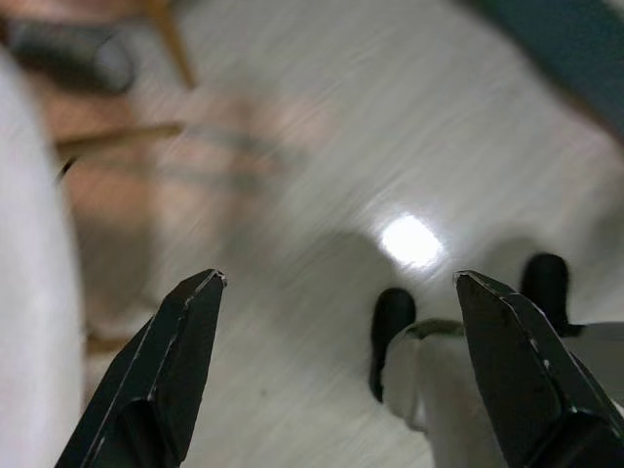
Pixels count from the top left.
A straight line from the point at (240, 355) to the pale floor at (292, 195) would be 27.4 cm long.
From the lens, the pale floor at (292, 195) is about 63.1 cm away.
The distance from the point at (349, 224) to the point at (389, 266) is 9.2 cm.
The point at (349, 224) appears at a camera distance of 63.3 cm.
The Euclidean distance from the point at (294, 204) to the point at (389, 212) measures 15.0 cm.
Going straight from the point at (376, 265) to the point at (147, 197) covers 39.4 cm.
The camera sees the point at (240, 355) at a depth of 64.8 cm.
